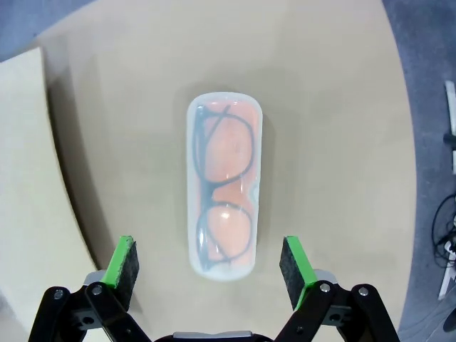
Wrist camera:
the pink case physical width: 67 millimetres
lens-to-pink case distance: 235 millimetres
